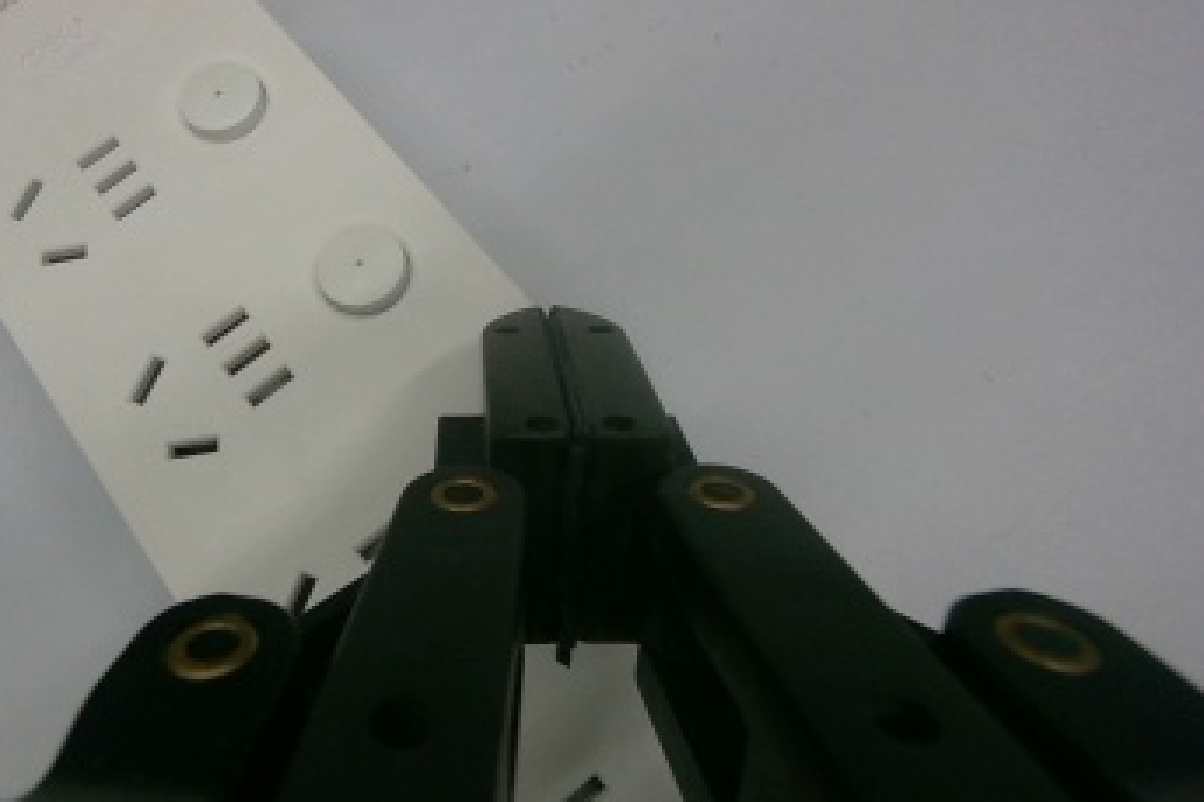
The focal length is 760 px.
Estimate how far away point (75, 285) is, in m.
0.124
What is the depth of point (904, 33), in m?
0.161
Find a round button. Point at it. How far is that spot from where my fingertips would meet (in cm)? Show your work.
Where the fingertips would meet: at (527, 380), depth: about 10.8 cm
Round button: at (365, 267), depth: about 11.9 cm
Ahead = object depth - fingertip depth = 11.9 - 10.8 = 1.1 cm
Right of the fingertips: about -2.5 cm
Down from the fingertips: about -1.8 cm
Total distance = sqrt(ahead^2 + right^2 + down^2) = sqrt(1.1^2 + (-2.5)^2 + (-1.8)^2) = 3.3 cm
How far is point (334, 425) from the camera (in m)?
0.113
